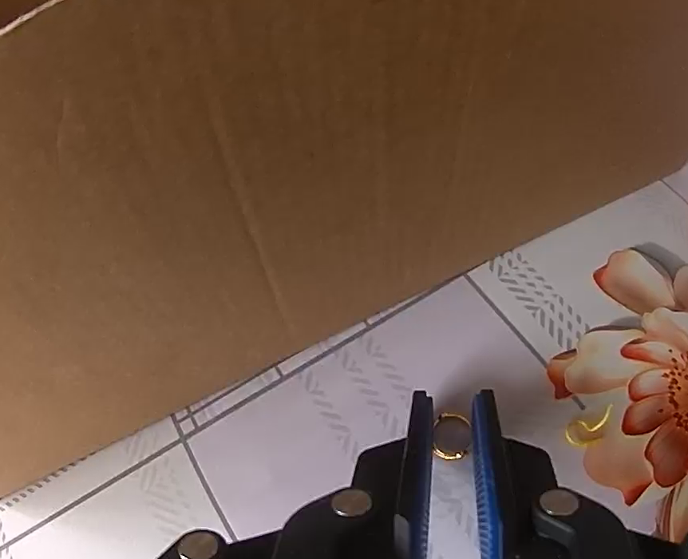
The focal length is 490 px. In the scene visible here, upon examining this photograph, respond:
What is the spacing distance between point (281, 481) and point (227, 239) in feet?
0.22

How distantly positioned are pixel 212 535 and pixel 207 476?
5.5 cm

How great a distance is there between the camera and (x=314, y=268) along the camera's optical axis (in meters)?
0.11

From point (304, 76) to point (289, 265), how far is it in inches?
1.81

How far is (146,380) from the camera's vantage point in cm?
11.4

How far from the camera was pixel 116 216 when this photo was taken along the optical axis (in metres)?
0.07

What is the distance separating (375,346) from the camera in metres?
0.14

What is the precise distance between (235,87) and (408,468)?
72 mm

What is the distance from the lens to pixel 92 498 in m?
0.12

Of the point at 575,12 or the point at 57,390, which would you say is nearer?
the point at 575,12

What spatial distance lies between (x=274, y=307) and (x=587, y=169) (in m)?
0.10

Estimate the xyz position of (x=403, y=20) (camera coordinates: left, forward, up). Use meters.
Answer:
(-0.008, 0.068, 0.040)

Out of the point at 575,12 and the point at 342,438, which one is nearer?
the point at 575,12

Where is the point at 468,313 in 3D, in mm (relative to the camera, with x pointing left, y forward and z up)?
(-37, 143, -10)

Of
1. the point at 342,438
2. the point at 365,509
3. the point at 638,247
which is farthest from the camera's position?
the point at 638,247

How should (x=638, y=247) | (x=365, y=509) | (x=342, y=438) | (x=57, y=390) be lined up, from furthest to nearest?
(x=638, y=247) → (x=342, y=438) → (x=57, y=390) → (x=365, y=509)

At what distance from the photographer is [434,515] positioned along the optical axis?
0.366ft

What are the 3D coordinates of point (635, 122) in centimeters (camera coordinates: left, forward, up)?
(-8.5, 12.2, 4.8)

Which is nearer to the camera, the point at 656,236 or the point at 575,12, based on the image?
the point at 575,12

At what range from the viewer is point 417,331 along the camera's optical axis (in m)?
0.14

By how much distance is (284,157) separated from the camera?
0.08m

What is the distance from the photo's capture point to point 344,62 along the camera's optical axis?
2.79 inches

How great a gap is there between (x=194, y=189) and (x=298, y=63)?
0.087 ft
